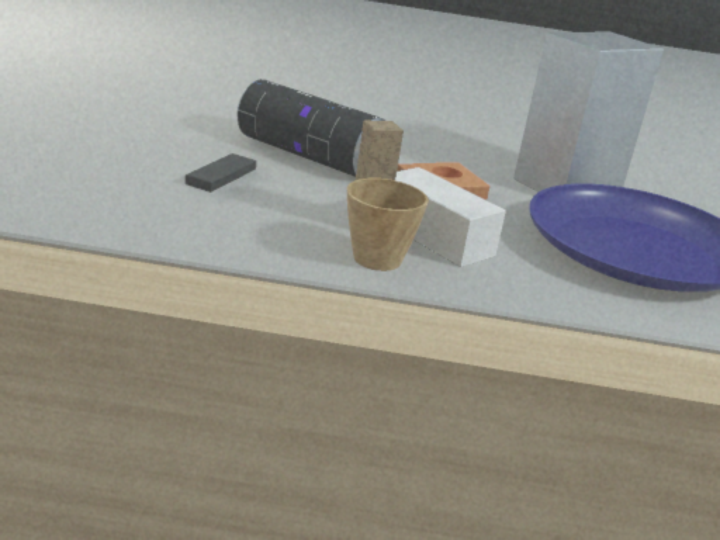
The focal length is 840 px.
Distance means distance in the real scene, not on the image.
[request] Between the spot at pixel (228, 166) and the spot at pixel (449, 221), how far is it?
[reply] 194 mm
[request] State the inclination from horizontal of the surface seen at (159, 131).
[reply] 0 degrees
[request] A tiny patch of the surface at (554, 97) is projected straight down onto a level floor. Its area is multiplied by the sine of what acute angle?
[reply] 0 degrees
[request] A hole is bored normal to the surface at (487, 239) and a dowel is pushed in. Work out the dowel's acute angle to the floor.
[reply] 0 degrees
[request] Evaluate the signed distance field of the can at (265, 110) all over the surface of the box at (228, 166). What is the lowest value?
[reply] 39 mm
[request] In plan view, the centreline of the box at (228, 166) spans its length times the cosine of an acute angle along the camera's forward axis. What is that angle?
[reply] 21 degrees
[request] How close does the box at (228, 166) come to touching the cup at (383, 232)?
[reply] 127 mm
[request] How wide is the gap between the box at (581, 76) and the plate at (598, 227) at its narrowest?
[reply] 5 mm
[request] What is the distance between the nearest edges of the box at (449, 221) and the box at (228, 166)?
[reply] 120 mm
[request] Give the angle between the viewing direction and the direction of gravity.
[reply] 63 degrees
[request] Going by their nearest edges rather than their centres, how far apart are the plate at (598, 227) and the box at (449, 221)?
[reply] 35 mm
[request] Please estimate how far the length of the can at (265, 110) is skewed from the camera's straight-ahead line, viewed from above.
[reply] 60 degrees
